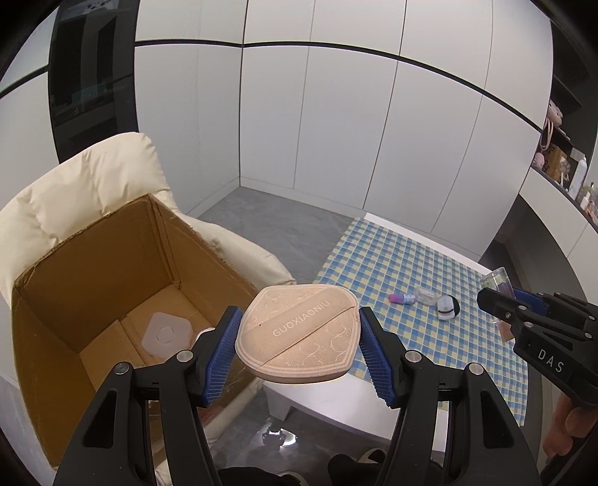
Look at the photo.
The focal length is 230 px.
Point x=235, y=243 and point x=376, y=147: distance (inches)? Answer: 42 in
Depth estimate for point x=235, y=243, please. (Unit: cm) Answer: 40 cm
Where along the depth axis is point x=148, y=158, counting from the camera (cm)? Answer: 41 cm
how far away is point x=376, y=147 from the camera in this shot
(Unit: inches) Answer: 44 in
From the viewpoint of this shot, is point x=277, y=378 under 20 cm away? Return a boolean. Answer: true
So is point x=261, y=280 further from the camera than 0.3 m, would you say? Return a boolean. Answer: true
